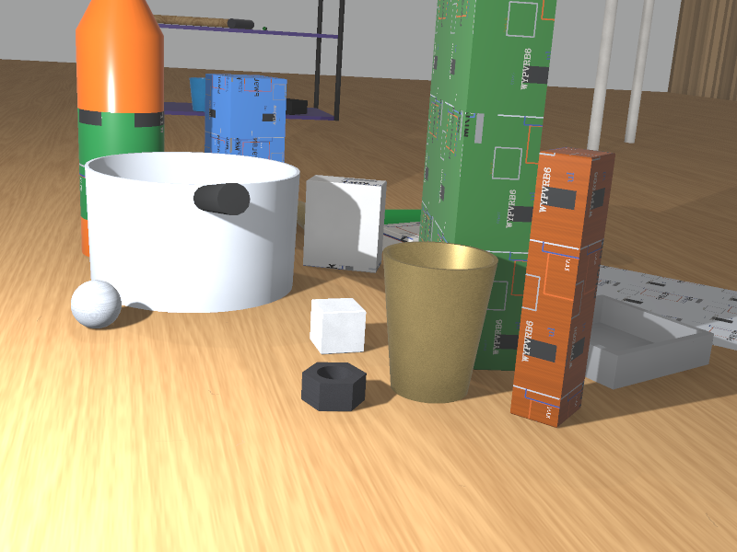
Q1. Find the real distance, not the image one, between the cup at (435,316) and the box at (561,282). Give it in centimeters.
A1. 8.6 centimeters

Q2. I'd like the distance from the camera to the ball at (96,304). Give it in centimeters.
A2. 68.7 centimeters

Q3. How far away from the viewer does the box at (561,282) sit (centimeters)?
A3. 55.5 centimeters

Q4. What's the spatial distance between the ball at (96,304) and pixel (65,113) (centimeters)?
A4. 175.4 centimeters

